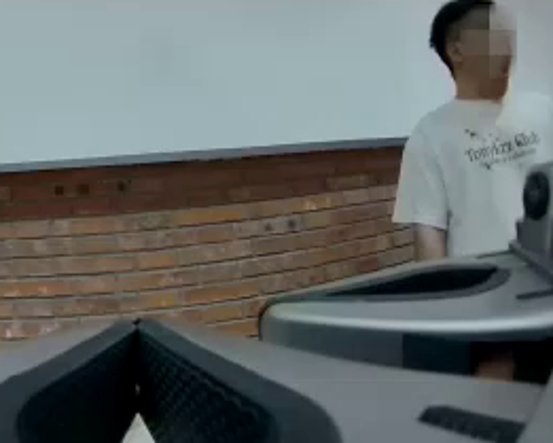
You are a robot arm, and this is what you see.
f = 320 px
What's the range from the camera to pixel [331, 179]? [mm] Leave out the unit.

1202

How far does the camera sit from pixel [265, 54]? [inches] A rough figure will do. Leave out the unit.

38

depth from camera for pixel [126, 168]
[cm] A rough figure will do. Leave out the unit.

88

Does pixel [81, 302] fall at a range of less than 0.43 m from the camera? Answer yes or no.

no

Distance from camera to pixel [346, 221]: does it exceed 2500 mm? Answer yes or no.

no

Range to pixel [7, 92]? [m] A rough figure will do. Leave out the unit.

0.61

